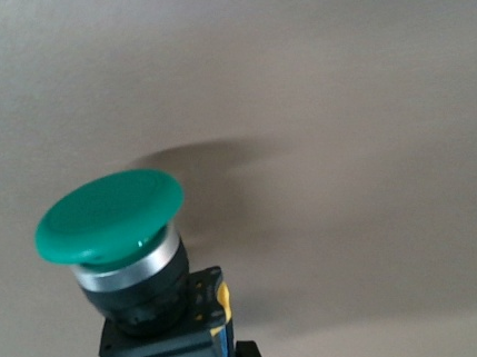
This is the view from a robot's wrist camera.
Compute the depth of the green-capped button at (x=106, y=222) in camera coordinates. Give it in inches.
Somewhere near 3.9 inches.
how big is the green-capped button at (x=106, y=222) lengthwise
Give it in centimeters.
I'd guess 3.6 centimeters.
